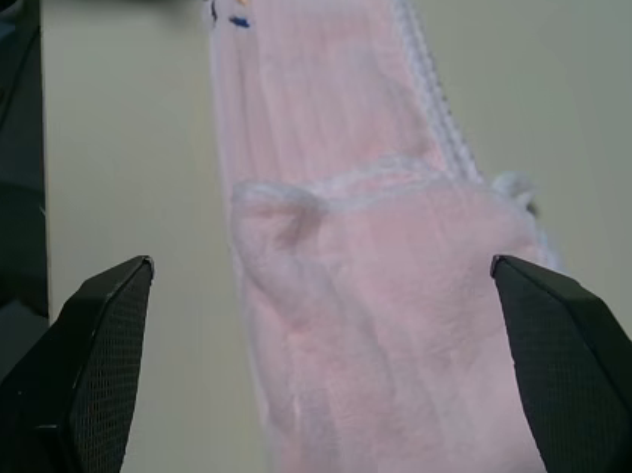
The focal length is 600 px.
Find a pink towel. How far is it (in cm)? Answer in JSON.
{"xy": [369, 227], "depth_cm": 26.9}
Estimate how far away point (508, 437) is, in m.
0.236
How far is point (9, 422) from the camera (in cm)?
8.2
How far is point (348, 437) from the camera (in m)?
0.247
